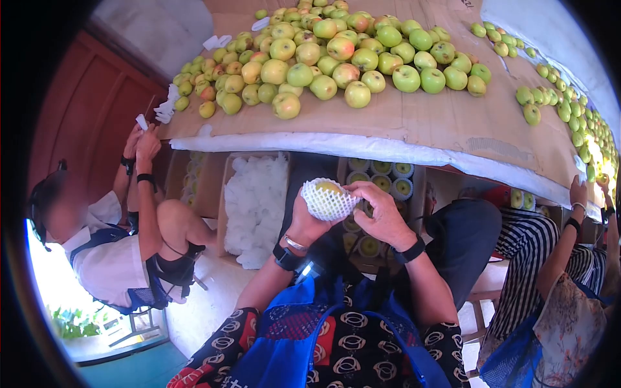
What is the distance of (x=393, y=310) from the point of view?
25.3 cm

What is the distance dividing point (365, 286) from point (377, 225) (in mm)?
122

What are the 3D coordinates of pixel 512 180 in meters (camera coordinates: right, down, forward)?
(0.446, -0.049, 0.327)

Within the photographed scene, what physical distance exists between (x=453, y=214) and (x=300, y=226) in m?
0.312

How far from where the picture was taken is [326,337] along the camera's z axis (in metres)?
0.222

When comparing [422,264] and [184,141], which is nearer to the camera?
[422,264]

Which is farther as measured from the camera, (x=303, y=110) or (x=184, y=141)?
(x=184, y=141)

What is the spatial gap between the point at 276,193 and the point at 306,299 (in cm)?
45.8

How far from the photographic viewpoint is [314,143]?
431 mm

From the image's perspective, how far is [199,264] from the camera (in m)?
0.886

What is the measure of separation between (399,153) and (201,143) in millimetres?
554

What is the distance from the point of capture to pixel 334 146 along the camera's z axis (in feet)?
1.382

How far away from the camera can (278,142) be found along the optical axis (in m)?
0.451

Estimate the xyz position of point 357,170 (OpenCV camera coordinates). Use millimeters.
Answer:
(102, -111, 714)

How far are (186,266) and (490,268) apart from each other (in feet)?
4.260

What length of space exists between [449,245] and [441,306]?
0.120m

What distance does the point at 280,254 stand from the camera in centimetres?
34.0

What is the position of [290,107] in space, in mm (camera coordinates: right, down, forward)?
(-86, -207, 399)

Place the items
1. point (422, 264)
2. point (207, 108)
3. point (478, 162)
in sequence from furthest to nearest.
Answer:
point (207, 108)
point (478, 162)
point (422, 264)

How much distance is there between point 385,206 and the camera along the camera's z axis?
31.6cm

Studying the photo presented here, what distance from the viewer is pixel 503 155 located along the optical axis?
13.05 inches

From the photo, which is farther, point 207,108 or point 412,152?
point 207,108

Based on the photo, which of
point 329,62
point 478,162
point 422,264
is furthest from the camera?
point 329,62
